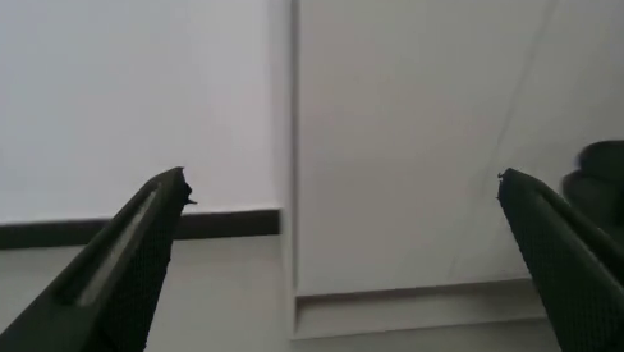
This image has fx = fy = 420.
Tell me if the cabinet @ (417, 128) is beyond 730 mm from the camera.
no
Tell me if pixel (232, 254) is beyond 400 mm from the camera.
yes
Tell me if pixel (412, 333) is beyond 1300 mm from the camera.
no
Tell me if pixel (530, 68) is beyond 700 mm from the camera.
no
